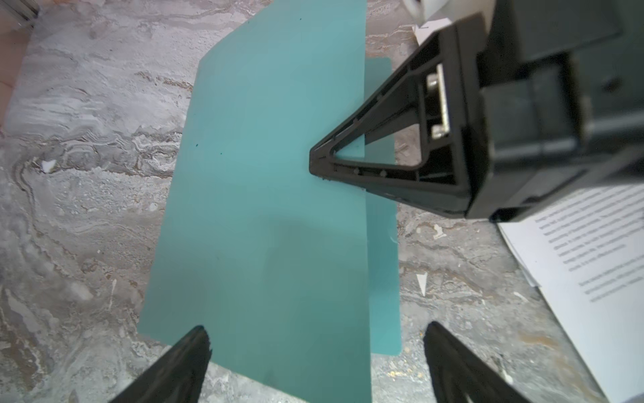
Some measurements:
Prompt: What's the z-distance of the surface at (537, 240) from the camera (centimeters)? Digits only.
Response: 20.8

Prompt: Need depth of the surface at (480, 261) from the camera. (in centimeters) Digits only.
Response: 20.9

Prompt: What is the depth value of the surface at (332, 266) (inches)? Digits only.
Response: 4.7

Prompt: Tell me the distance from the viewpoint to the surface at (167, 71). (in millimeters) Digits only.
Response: 320

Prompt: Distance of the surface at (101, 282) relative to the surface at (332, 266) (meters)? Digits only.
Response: 0.284

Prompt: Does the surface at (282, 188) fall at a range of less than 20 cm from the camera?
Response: yes

